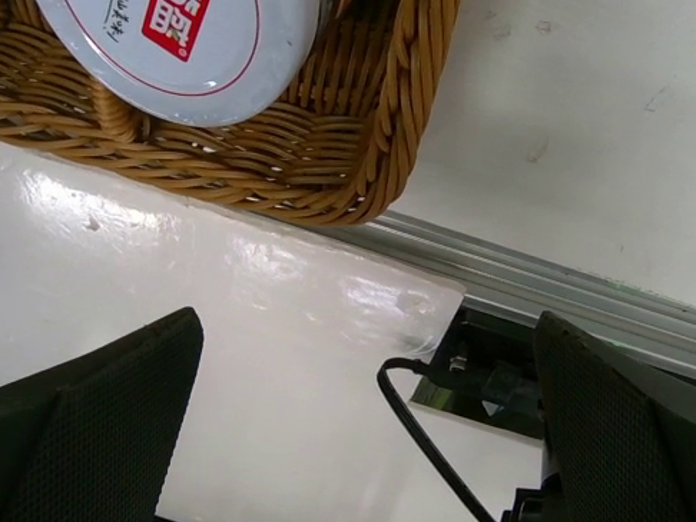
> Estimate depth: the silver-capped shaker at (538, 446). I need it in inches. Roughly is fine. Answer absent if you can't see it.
absent
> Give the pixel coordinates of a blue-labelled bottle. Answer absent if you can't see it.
absent
> Where along the depth axis is the metal table-edge rail at (619, 301), counting from the camera, in inches? Roughly is fine. Answer absent if you can't see it.
11 inches
> Which one's nearer, the spot at (479, 278) or the spot at (635, 208)?
the spot at (635, 208)
